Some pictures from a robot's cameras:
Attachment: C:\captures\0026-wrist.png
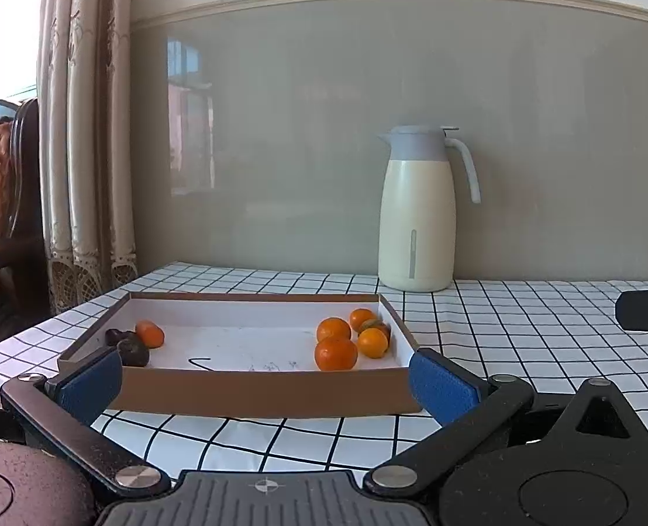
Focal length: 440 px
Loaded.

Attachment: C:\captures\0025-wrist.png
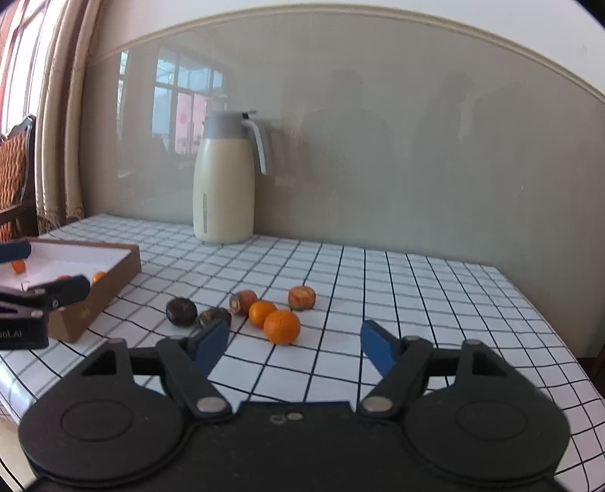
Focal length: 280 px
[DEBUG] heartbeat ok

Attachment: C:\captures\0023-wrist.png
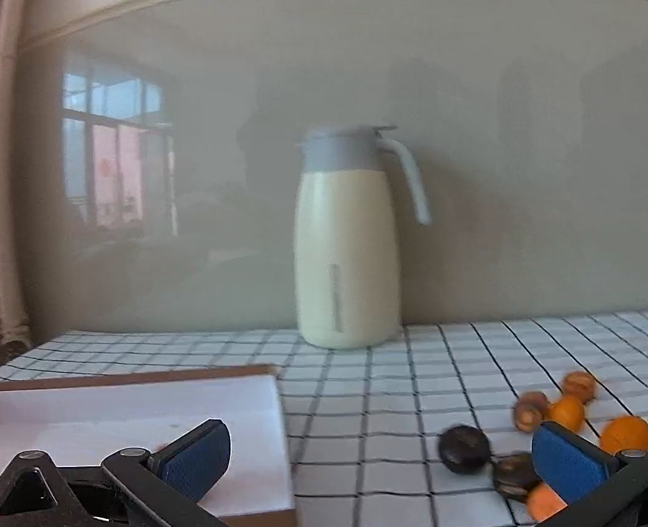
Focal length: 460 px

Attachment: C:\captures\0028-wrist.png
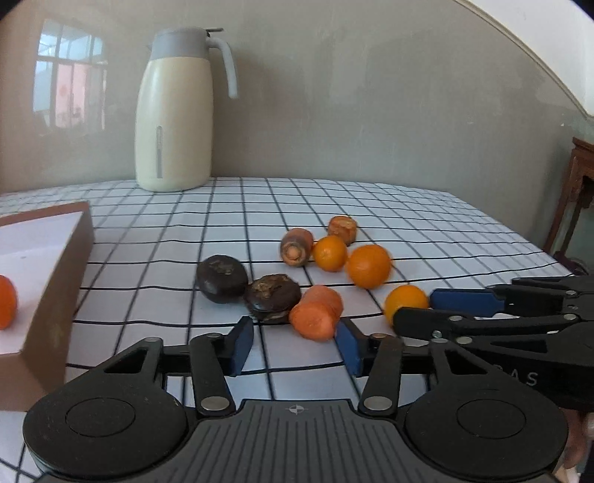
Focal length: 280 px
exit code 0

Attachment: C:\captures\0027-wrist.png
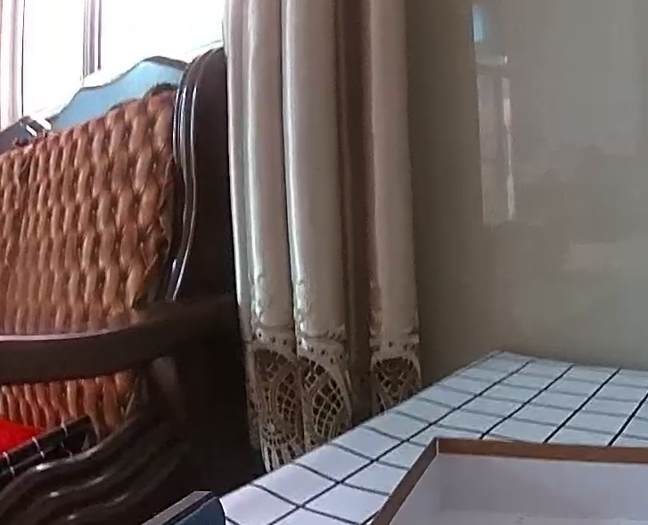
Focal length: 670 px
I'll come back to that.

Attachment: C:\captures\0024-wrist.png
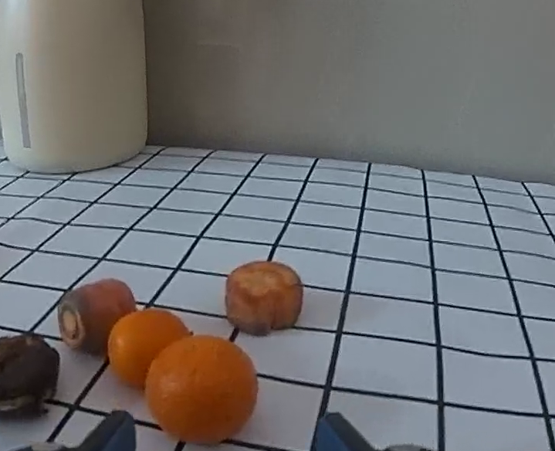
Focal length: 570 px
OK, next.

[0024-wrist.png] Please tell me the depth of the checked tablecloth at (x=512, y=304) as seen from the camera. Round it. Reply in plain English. Roughly 12 inches.
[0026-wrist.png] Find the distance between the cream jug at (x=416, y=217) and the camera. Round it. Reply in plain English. Close to 27 inches.
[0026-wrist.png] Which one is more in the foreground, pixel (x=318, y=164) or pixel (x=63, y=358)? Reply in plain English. Pixel (x=63, y=358) is in front.
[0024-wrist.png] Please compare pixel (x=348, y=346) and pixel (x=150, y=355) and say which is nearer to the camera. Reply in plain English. Pretty sure it's pixel (x=150, y=355).
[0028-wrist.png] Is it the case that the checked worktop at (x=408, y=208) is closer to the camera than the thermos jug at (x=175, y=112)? No
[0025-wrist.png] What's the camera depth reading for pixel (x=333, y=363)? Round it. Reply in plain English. I'd say 11 inches.
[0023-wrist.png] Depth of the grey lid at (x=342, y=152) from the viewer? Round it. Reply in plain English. The grey lid at (x=342, y=152) sits about 21 inches away.
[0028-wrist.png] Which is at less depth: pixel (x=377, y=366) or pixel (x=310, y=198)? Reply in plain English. Pixel (x=377, y=366) is the nearer one.
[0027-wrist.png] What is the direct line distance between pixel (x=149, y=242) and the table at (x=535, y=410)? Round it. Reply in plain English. I get 21 inches.
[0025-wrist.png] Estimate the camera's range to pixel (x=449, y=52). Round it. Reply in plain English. Looks like 17 inches.
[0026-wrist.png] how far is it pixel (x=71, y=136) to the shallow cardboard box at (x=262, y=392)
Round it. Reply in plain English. approx 27 inches
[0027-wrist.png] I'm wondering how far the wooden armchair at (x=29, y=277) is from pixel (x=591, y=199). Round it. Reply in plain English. ~35 inches
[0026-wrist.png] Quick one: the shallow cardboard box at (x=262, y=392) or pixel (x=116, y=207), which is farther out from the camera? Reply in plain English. Pixel (x=116, y=207) lies farther out.
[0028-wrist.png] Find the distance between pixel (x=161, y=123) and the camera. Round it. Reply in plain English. Maybe 13 inches.
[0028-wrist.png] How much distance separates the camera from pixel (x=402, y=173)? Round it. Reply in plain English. Depth: 23 inches.
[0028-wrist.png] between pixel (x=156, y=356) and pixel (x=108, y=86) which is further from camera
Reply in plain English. The more distant is pixel (x=108, y=86).
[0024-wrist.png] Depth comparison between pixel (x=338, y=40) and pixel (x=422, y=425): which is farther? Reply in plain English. Pixel (x=338, y=40) is farther.
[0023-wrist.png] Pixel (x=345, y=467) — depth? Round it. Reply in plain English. Its depth is about 12 inches.
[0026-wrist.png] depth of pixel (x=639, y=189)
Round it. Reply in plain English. Depth: 28 inches.
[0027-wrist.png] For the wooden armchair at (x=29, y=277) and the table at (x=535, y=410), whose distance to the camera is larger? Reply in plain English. The wooden armchair lies farther out.
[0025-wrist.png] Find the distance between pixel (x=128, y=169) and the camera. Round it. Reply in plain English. Its depth is about 27 inches.
